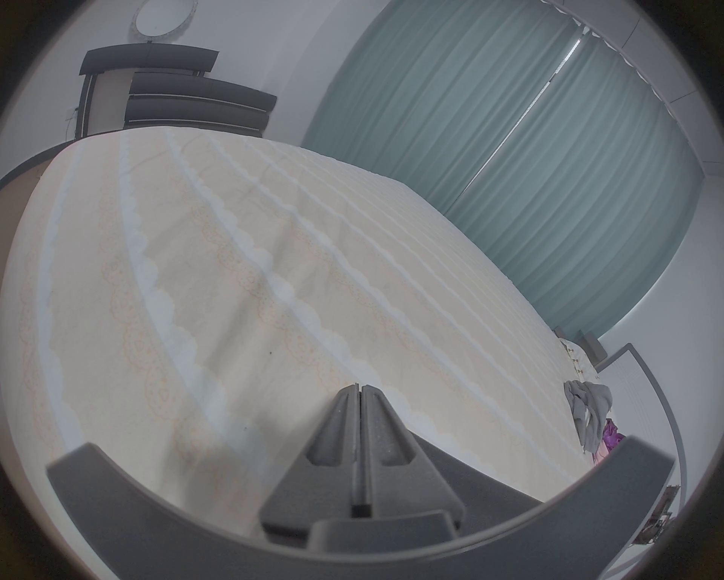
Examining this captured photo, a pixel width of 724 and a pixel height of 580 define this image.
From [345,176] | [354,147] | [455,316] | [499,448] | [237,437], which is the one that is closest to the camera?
[237,437]

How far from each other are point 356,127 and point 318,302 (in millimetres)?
1937

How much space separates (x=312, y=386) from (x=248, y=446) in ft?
0.151

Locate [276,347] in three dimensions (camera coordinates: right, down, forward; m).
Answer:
(-0.049, 0.033, 0.106)

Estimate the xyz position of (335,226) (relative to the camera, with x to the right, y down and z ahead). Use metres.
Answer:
(-0.032, -0.078, 0.236)

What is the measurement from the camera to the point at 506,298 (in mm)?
550

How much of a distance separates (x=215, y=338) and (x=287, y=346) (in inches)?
1.59

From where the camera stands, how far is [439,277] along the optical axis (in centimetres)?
31.2

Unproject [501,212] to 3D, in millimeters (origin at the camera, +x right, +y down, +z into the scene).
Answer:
(993, -551, 1143)

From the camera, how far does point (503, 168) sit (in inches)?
40.46

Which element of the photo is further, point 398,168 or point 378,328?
point 398,168

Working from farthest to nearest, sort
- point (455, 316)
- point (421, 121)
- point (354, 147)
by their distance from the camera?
point (354, 147)
point (421, 121)
point (455, 316)

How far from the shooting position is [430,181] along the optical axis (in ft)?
4.347

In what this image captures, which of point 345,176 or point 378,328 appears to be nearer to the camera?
point 378,328

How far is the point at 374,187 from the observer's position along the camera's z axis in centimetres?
56.1

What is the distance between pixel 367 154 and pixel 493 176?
102.9cm

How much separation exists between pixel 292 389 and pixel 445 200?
1.576 meters

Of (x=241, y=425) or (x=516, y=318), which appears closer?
(x=241, y=425)

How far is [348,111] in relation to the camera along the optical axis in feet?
4.584

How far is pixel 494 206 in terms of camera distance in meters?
1.159

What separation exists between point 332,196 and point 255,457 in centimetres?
33.1

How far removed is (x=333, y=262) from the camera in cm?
18.6

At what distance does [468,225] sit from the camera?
1301 millimetres
